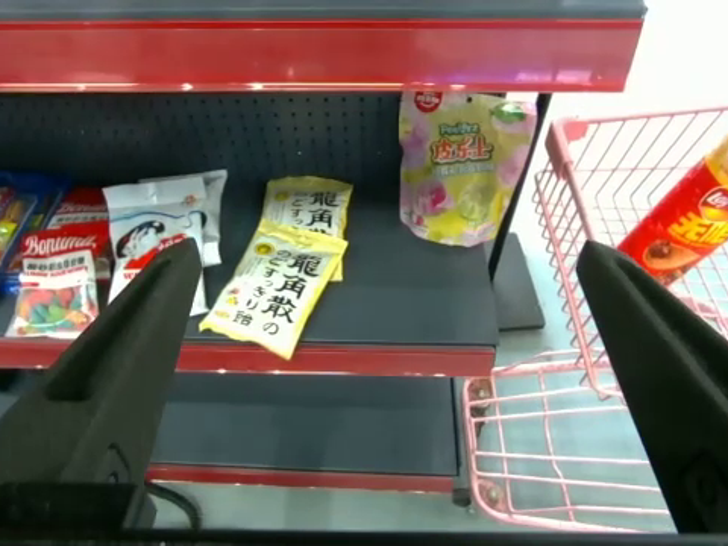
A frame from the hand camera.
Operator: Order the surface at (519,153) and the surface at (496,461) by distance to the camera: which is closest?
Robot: The surface at (519,153), by the look of it.
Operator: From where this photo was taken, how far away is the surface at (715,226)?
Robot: The surface at (715,226) sits about 0.456 m away.
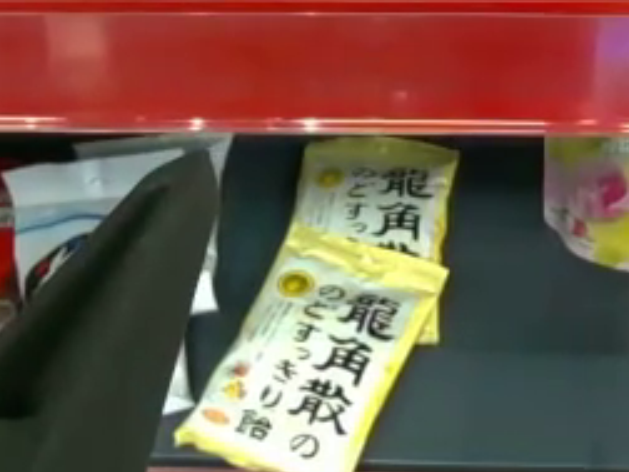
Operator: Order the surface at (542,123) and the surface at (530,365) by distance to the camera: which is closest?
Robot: The surface at (542,123), by the look of it.
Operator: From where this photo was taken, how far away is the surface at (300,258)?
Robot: The surface at (300,258) sits about 0.654 m away.
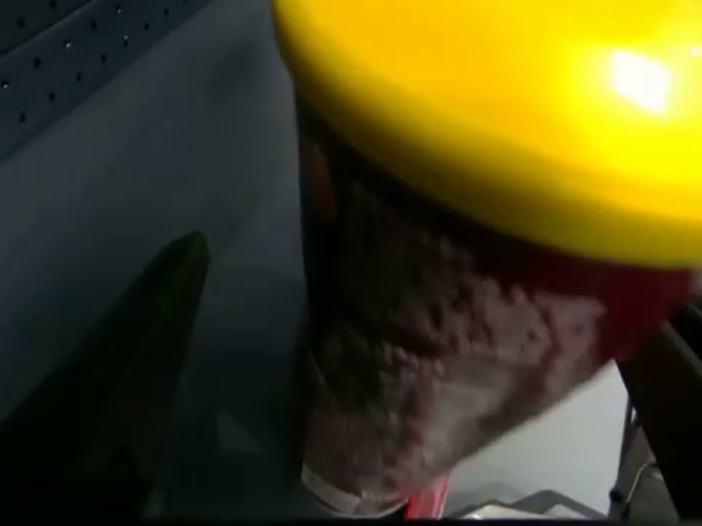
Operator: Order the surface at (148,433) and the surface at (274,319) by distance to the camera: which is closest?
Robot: The surface at (148,433), by the look of it.
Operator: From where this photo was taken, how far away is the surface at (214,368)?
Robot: The surface at (214,368) sits about 0.233 m away.
